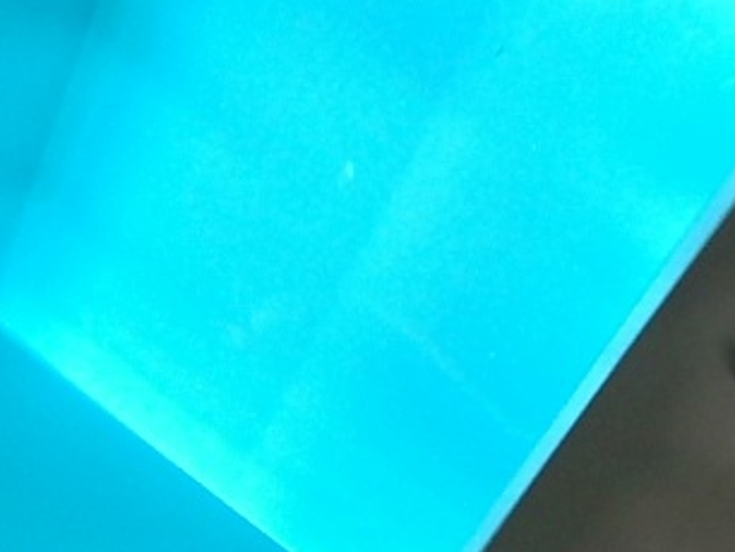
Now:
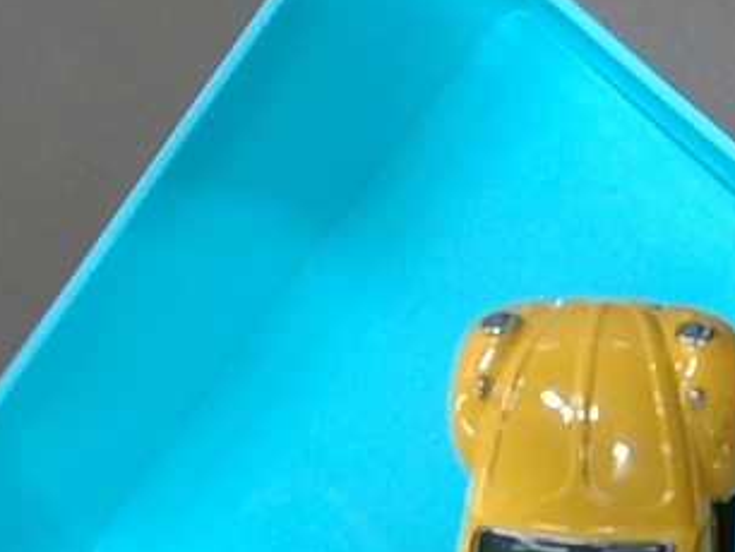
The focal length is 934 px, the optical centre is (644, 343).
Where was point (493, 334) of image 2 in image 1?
moved
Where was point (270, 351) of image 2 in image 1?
[106, 56]
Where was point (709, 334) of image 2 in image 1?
moved
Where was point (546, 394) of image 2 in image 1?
moved
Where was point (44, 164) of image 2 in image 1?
out of view
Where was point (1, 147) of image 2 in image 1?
out of view
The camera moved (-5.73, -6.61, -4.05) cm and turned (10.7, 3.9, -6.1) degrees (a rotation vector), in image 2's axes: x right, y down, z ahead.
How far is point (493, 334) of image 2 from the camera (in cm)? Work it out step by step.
In image 1: it moved, so can't triangulate
Estimated depth ~ 15.4 cm
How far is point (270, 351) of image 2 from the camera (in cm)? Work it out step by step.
In image 1: (106, 56)
Lens distortion: small
Without the rotation = (106, 56) rotated by (-10.7, -3.9, 6.1) degrees = (69, 173)
Shift in x = 69 - 270 = -201 px
Pixels from centre = 69 - 644 = -575 px
Depth = (focal length * move right - pixels from centre * move ahead) / shift = (934 * (-5.73) - (-575) * (-4.05)) / (-201) = (-5351.82 - 2328.75) / (-201) = -7680.57 / (-201) = 38.2 cm
